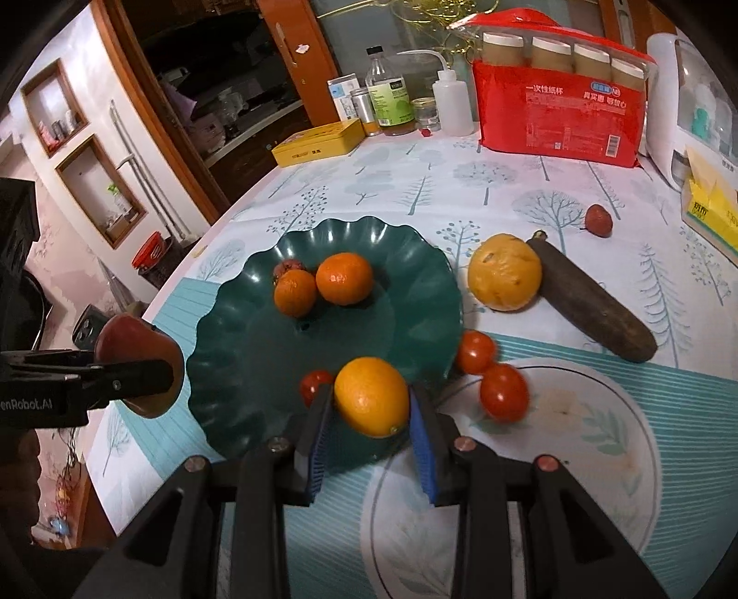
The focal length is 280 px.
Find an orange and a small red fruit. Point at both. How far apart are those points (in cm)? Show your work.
Orange: at (371, 396), depth ≈ 10.6 cm
Small red fruit: at (598, 220), depth ≈ 19.5 cm
Difference across the image ≈ 25.4 cm
Depth difference = 19.5 − 10.6 = 8.9 cm
Distance = √(difference across the image² + depth difference²) = √(25.4² + 8.9²) = 26.9 cm
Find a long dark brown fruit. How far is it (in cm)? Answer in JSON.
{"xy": [595, 304], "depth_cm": 14.5}
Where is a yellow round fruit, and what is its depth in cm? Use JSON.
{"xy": [504, 272], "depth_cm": 16.5}
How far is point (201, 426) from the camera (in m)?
0.178
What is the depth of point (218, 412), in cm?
19.1
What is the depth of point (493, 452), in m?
0.074
